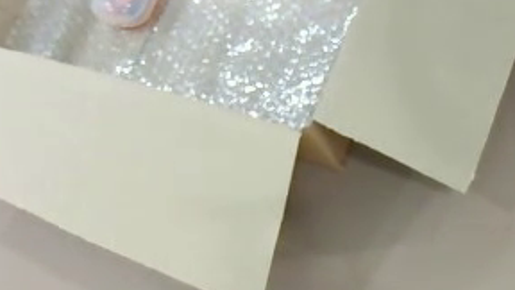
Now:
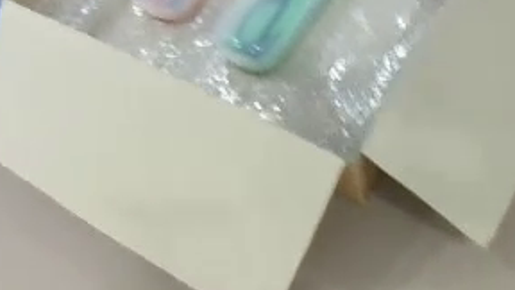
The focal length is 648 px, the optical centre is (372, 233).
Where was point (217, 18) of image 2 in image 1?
[177, 16]
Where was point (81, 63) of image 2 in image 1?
[49, 88]
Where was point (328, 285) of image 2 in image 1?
[322, 258]
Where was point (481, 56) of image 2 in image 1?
out of view
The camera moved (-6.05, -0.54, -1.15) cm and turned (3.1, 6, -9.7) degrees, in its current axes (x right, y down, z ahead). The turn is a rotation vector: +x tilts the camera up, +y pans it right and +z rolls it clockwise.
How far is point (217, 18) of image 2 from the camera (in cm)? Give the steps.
Match in image 1: (177, 16)
Lens distortion: too large to triangulate
Depth ≈ 55.8 cm
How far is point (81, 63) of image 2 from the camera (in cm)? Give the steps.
Match in image 1: (49, 88)
Lens distortion: too large to triangulate
Depth ≈ 46.1 cm
